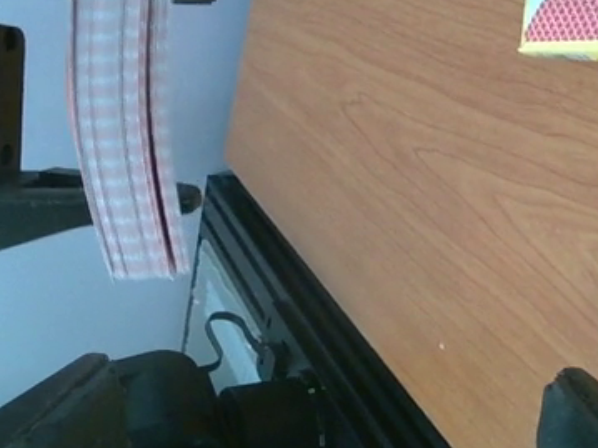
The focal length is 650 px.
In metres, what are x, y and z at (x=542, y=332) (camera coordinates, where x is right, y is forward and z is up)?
(0.101, 0.271, -0.045)

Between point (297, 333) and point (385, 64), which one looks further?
point (297, 333)

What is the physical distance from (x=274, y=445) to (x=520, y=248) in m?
0.214

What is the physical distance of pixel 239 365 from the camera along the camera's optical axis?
0.579 m

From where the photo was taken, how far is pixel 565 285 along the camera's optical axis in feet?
0.848

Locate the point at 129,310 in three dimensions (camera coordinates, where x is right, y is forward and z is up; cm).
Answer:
(-17.9, 71.1, -9.1)

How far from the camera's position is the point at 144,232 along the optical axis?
129 mm

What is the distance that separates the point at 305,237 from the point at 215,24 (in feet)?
0.824

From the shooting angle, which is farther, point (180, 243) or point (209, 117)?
point (209, 117)

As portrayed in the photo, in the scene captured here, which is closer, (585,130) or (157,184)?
(157,184)

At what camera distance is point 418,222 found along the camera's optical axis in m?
0.346

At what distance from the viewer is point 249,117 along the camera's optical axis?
1.847 feet

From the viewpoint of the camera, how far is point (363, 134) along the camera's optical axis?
39.3cm

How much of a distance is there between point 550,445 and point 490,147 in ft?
0.732

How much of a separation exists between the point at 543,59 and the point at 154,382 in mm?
276

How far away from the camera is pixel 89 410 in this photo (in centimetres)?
8.3

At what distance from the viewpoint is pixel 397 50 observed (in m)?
0.359

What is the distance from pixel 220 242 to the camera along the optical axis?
64.2cm

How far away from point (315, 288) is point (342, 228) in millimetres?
63

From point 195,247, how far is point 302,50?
0.309 metres

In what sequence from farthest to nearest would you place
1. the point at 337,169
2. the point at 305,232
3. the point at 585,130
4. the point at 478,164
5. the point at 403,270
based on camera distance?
the point at 305,232
the point at 337,169
the point at 403,270
the point at 478,164
the point at 585,130

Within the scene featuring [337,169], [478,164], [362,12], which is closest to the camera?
[478,164]

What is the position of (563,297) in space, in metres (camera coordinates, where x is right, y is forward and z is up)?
(0.106, 0.260, -0.029)
